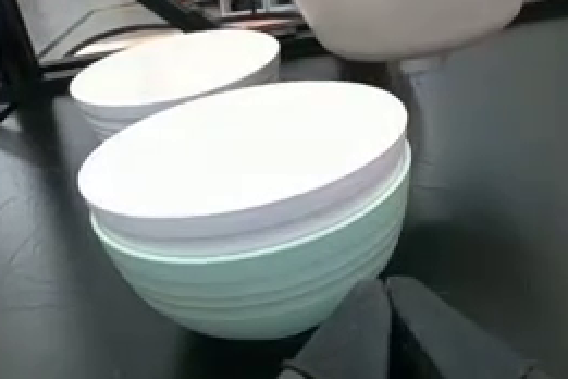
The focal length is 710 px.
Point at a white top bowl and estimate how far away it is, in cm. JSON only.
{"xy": [255, 157], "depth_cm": 36.2}
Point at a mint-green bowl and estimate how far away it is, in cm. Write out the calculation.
Position in the image: (264, 292)
Opposite edges: (135, 290), (396, 238)
Size in pixels = √((396 - 135)² + (290 - 238)²) = 266 px
Real size ≈ 11.2 cm
Depth = focal length · real size / size in pixels = 710 · 11.2 / 266 = 29.9 cm
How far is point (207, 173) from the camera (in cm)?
35.6
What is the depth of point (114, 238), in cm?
28.6
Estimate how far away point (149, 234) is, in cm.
26.9
